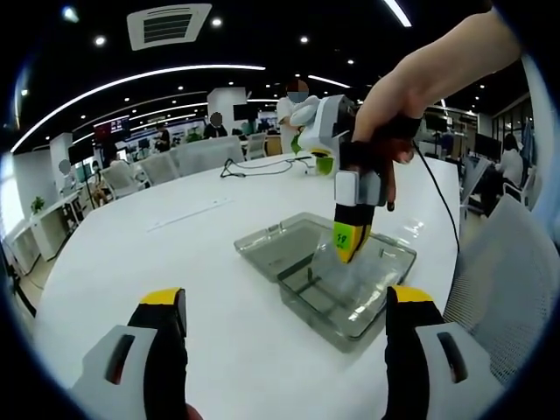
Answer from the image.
(1) Estimate depth: the point at [196, 207]. [cm]
Solution: 51.9 cm
(2) what's the real distance the point at [345, 276] to the point at [305, 156]
[cm]
Solution: 102.9 cm
(3) whether the point at [350, 173] is farther from the viewer than the point at [345, 276]
Answer yes or no.
Solution: no
(4) Checking: how far is the point at [156, 238] from my camera right now? [cm]
Solution: 36.7 cm
(5) State how much farther from the camera the point at [227, 65] is than the point at [259, 361]. [cm]
Solution: 302.5 cm
(6) What is the depth value of the point at [305, 156]? [cm]
Solution: 117.3 cm
